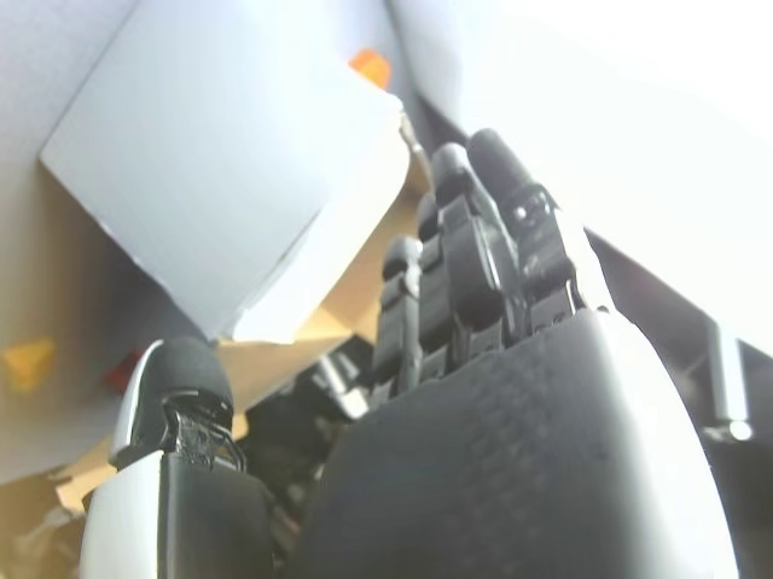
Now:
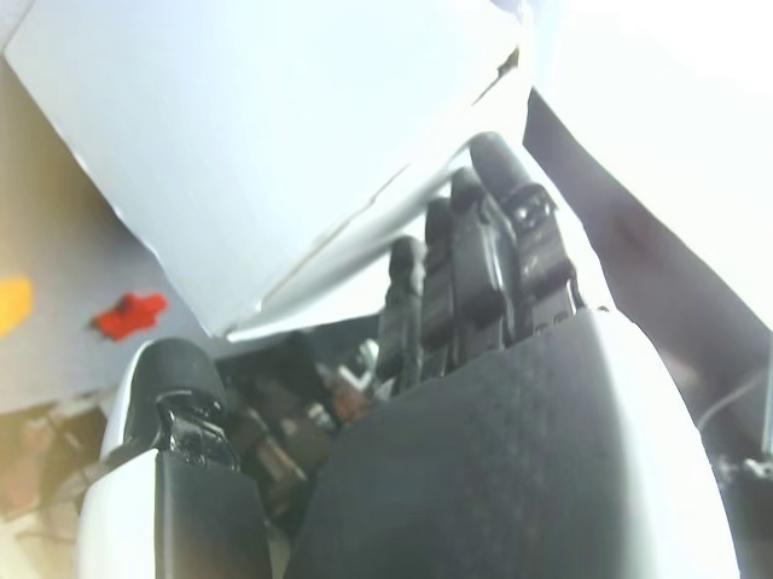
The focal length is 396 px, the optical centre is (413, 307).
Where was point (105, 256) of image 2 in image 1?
[114, 316]
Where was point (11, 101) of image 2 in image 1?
[44, 193]
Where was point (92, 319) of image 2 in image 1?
[103, 376]
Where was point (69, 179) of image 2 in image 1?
[86, 250]
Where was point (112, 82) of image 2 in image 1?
[127, 168]
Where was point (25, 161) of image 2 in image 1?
[53, 238]
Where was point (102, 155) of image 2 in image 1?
[122, 219]
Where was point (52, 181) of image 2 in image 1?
[73, 253]
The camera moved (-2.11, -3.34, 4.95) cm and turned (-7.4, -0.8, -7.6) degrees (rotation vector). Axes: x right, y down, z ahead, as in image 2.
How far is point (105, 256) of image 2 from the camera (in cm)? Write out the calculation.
In image 1: (114, 316)
Lens distortion: small
With the camera's turn undone = (114, 316) rotated by (7.4, 0.8, 7.6) degrees = (124, 226)
Parallax in y = 226 − 256 = -30 px
Pixels from centre = 226 − 307 = -81 px
Depth = (focal length × move down − pixels from centre × move ahead) ÷ parallax = (396 × (-3.34) − (-81) × 4.95) ÷ (-30) = (-1322.64 − (-400.95)) ÷ (-30) = -921.69 ÷ (-30) = 30.7 cm
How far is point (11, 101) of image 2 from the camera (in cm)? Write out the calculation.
In image 1: (44, 193)
Lens distortion: too large to triangulate
Depth by eye ≈ 18.1 cm
